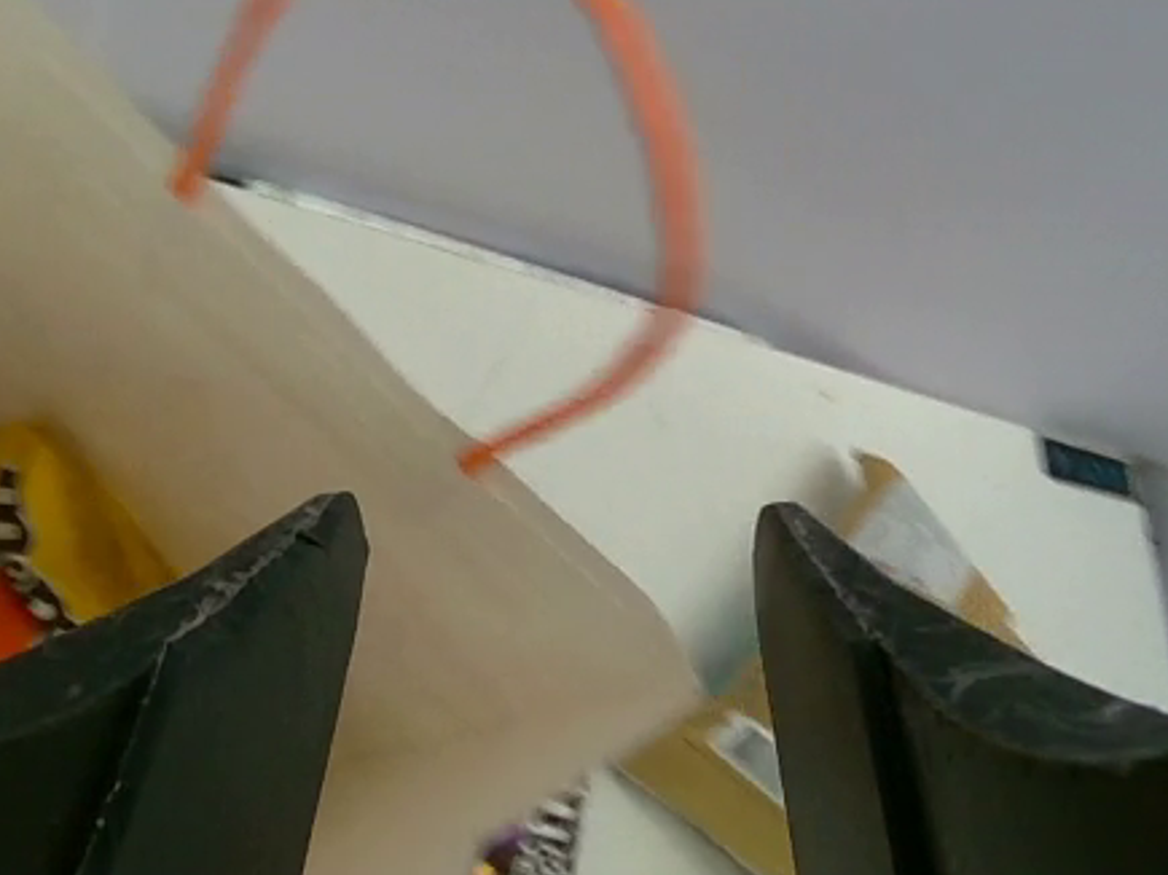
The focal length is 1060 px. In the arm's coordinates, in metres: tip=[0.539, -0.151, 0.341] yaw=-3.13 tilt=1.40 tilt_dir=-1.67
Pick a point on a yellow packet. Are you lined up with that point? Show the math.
Yellow packet: at (79, 556)
Going straight down, the gripper lands at: (123, 784)
Error right in the picture ≈ -0.037 m
Error up in the picture ≈ 0.060 m
Picture right, in the arm's axes = (cos(yaw), sin(yaw)) = (cos(-3.13), sin(-3.13)) = (-1.000, -0.012)
Picture up, in the arm's axes = (-sin(yaw), cos(yaw)) = (0.012, -1.000)
Move = error right × picture right + error up × picture up = -0.037 × (-1.000, -0.012) + 0.060 × (0.012, -1.000) = (0.038, -0.060) m
New position = tip + move = (0.539, -0.151) + (0.038, -0.060) = (0.577, -0.211) m
Distance to move = √(0.038² + (-0.060)²) = 0.071 m
Lined up (within 0.02 m)? 0.071 ≥ 0.02, so no
